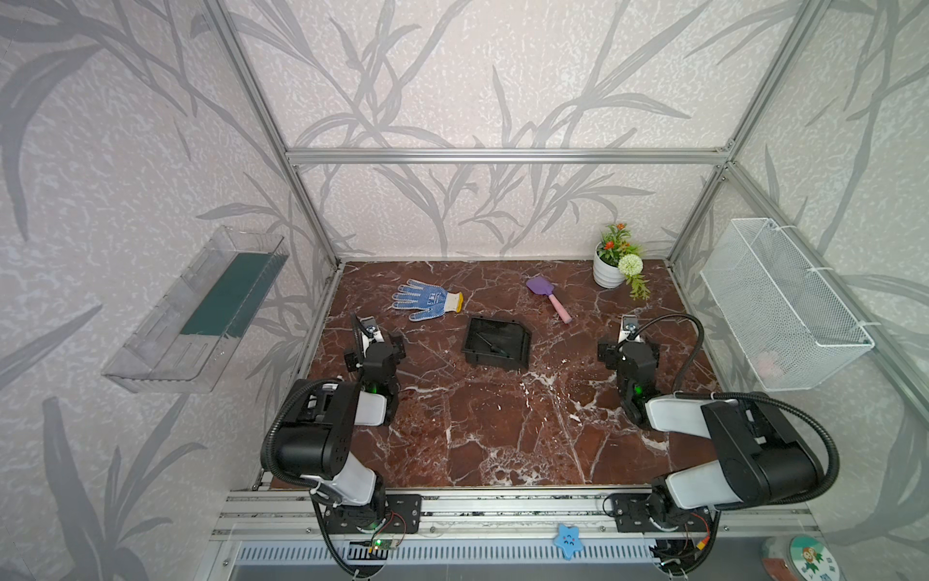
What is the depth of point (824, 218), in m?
0.726
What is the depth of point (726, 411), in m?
0.486
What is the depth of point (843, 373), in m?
0.685
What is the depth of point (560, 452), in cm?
83.8
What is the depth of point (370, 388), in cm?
74.4
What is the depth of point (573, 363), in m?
0.989
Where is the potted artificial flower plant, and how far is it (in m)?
(619, 261), 1.037 m
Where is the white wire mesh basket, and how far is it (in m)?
(797, 331), 0.636 m
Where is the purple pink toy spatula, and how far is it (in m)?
(537, 283), 1.169 m
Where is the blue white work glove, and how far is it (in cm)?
(429, 301), 111.7 cm
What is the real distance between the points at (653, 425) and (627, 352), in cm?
14.3
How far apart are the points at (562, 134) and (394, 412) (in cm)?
80.2
